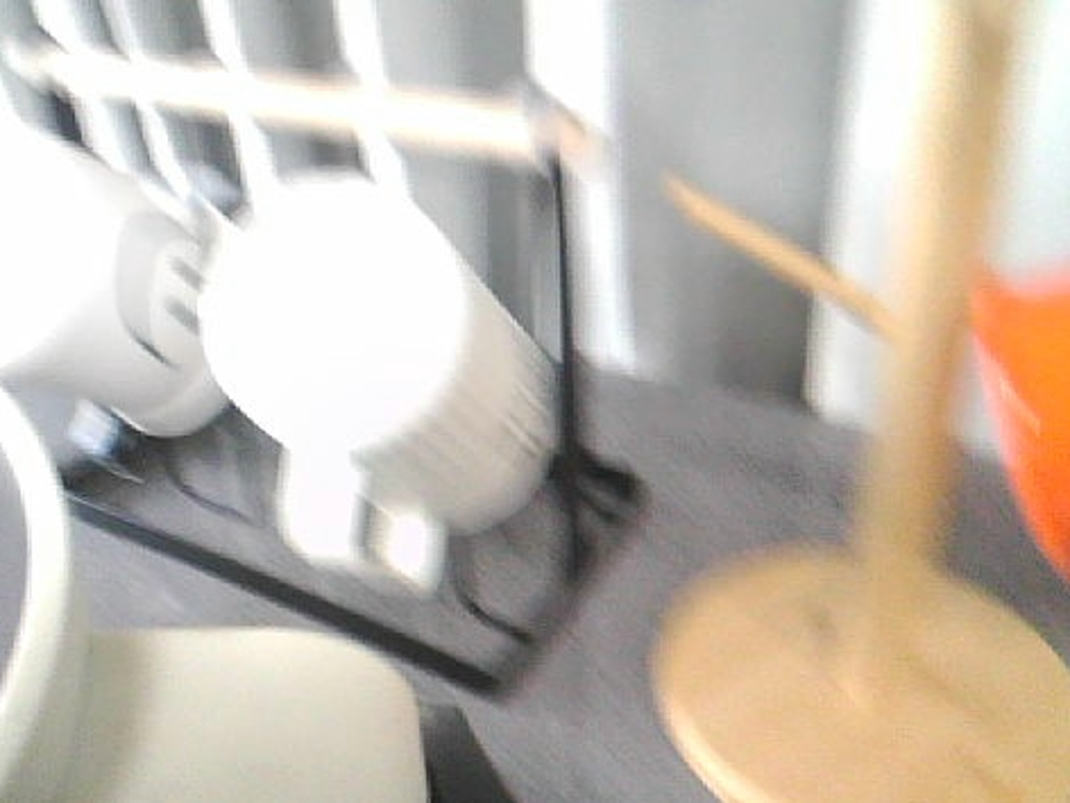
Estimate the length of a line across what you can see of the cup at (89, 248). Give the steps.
True size ~ 8.0 cm
Endpoints: (39, 382), (117, 174)
Size in the image = sqrt((117 - 39)**2 + (382 - 174)**2) = 222 px
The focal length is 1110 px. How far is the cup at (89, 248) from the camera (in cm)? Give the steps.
Distance from the camera = focal length * true size / size in the image = 1110 * 8.0 / 222 = 40.0 cm
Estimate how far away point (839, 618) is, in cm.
37.9
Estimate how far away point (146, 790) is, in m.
0.078
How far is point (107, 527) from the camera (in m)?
0.488
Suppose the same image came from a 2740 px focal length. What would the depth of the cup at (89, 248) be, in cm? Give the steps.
Distance from the camera = focal length * true size / size in the image = 2740 * 8.0 / 222 = 98.7 cm
